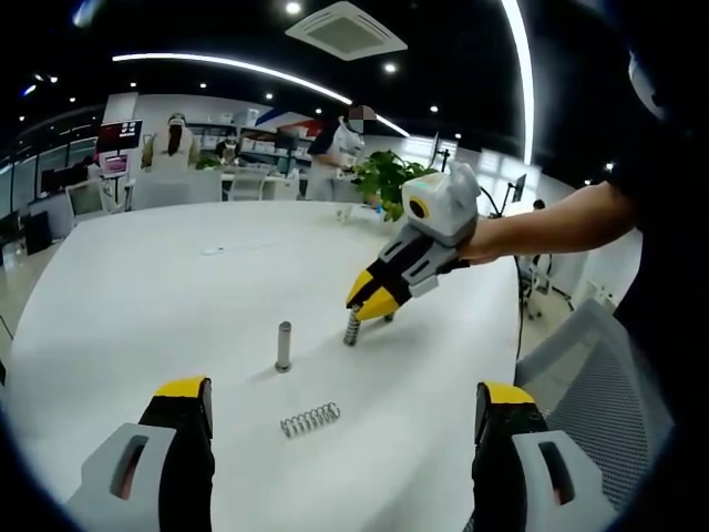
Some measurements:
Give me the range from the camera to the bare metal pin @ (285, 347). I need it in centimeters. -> 21 centimeters
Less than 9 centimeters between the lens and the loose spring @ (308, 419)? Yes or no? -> no
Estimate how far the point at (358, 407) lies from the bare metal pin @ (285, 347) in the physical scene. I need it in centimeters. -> 9 centimeters
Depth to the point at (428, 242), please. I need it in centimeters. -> 26 centimeters
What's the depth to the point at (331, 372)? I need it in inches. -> 9 inches
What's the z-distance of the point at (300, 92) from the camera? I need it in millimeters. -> 4314 millimeters
